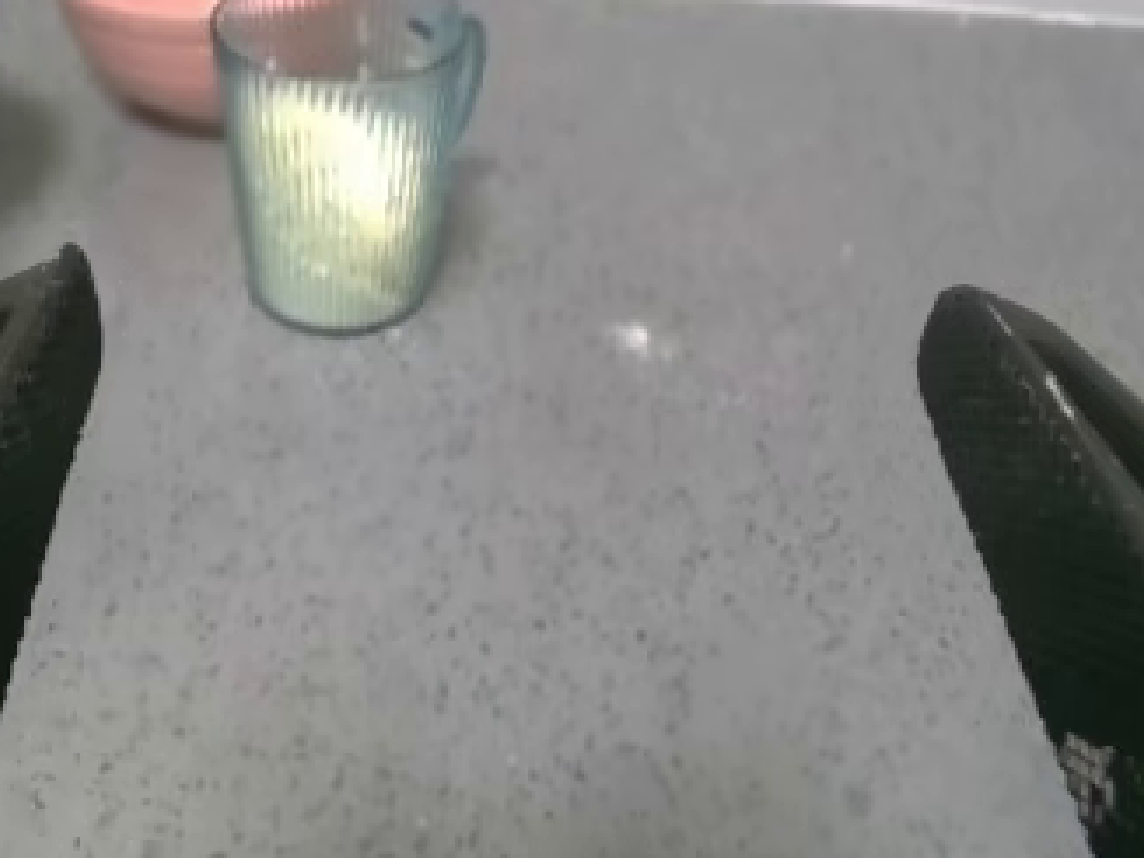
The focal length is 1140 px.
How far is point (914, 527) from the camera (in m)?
0.366
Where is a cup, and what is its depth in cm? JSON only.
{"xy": [348, 50], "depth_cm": 42.3}
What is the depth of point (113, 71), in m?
0.487
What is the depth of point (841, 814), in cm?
29.4
